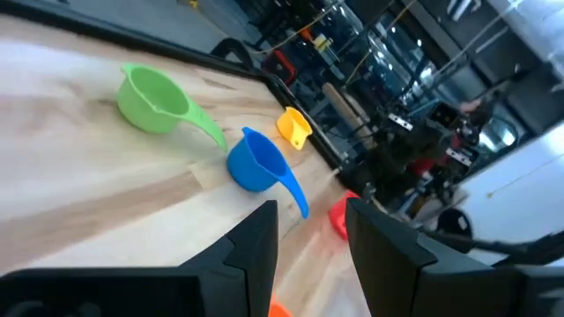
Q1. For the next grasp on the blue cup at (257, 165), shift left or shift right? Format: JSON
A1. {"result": "left"}

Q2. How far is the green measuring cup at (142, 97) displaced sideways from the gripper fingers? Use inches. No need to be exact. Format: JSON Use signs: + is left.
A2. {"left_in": 6}

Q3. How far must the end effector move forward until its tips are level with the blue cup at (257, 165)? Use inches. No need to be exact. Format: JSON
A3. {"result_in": 9}

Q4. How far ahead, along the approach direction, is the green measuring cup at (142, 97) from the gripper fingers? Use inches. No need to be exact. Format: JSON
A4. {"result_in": 7}

